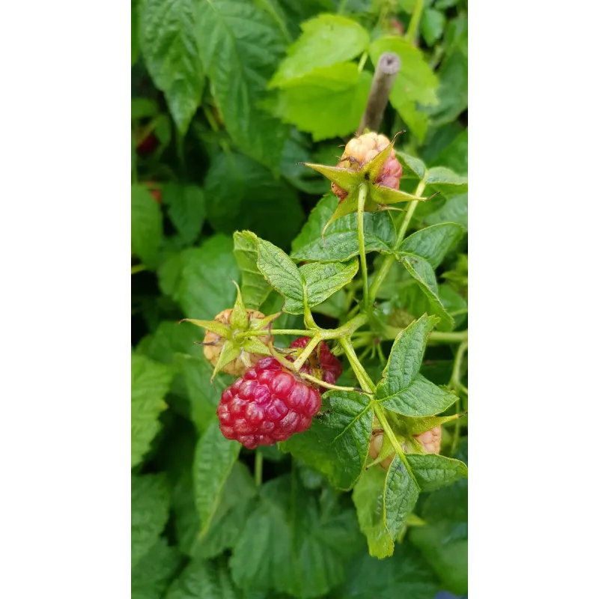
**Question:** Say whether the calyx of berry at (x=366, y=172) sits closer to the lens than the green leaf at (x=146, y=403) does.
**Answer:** Yes

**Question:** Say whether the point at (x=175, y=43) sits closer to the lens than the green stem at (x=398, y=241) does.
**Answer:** No

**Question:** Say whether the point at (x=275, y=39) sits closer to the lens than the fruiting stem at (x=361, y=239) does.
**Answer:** No

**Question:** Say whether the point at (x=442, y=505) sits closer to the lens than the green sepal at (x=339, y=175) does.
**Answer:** No

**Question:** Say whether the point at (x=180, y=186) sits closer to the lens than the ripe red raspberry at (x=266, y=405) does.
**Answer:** No

